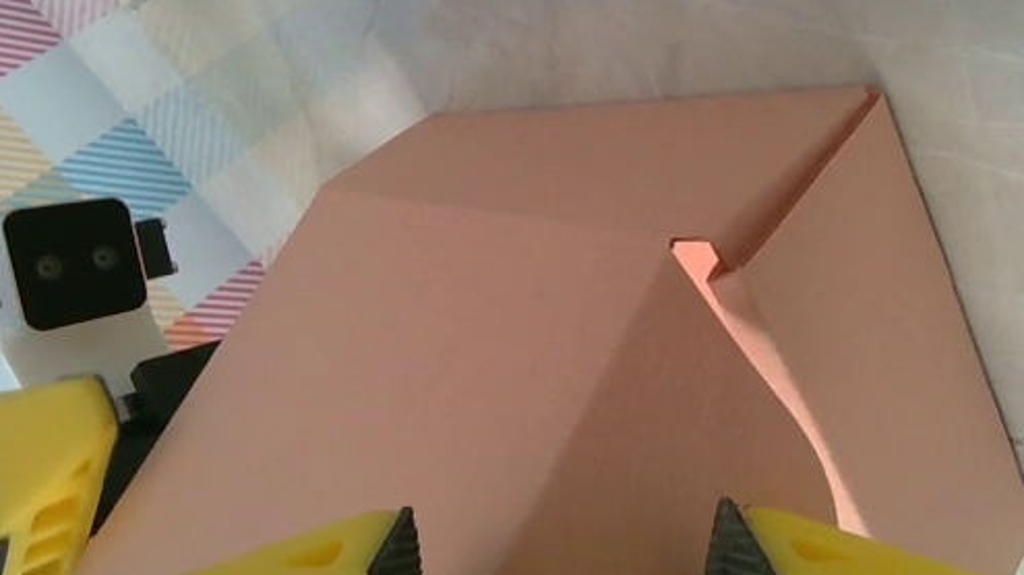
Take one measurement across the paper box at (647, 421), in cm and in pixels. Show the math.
Actual size ≈ 18.0 cm
Edges: (154, 455), (992, 398)
Size in pixels = √((992 − 154)² + (455 − 398)²) = 840 px
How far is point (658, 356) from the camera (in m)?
0.104
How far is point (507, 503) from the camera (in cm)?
9.9
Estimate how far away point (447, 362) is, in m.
0.126
